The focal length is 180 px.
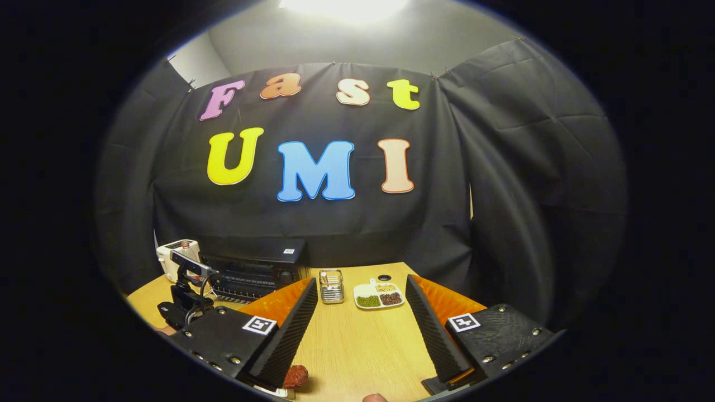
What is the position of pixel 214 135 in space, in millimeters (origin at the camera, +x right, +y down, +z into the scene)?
(-752, -410, 635)

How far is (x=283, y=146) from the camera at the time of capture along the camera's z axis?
71.2 cm

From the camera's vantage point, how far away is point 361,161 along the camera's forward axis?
0.78 meters

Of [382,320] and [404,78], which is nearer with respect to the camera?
[382,320]

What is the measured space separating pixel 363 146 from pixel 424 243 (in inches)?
23.35

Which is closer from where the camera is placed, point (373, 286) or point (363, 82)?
point (373, 286)

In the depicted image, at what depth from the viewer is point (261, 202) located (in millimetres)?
699

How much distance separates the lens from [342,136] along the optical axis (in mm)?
761

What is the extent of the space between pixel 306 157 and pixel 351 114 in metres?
0.33

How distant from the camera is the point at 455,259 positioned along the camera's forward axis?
77.3 cm

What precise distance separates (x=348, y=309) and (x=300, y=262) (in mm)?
207

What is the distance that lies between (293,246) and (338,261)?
281 millimetres

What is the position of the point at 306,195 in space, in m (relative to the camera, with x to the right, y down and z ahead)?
(-0.224, -0.047, 0.735)

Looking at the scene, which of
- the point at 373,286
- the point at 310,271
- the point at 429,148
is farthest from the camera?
the point at 429,148

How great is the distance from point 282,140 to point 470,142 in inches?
36.22

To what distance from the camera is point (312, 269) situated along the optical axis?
27.87 inches

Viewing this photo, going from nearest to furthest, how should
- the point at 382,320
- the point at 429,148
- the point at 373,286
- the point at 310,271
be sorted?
the point at 382,320, the point at 373,286, the point at 310,271, the point at 429,148

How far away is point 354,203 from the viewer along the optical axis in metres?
0.77

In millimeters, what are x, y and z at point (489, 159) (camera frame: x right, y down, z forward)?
(616, -242, 667)

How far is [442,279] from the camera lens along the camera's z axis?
2.524 feet

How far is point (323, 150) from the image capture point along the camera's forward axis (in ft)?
2.45

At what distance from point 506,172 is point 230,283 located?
3.945 feet

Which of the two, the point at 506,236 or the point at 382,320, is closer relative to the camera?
the point at 382,320
